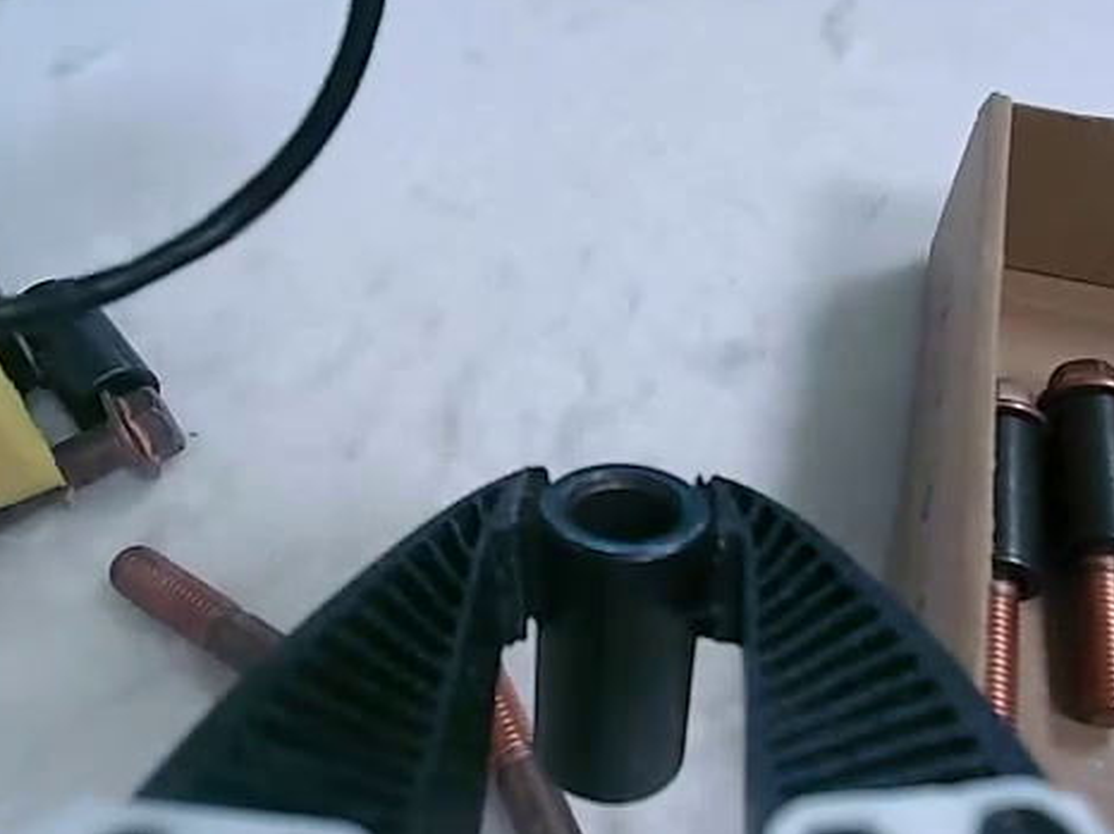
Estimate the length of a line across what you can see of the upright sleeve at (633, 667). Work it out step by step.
Actual size: about 4.2 cm
Edge pixels: (633, 467), (633, 801)
Size in the image = 801 - 467 = 334 px
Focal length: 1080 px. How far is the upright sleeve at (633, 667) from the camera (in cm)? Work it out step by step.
Depth = focal length * actual size / size in the image = 1080 * 4.2 / 334 = 13.6 cm
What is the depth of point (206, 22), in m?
0.319
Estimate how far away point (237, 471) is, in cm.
22.8
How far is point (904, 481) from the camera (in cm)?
23.3
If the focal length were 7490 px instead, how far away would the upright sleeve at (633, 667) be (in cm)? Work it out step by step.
Depth = focal length * actual size / size in the image = 7490 * 4.2 / 334 = 94.2 cm
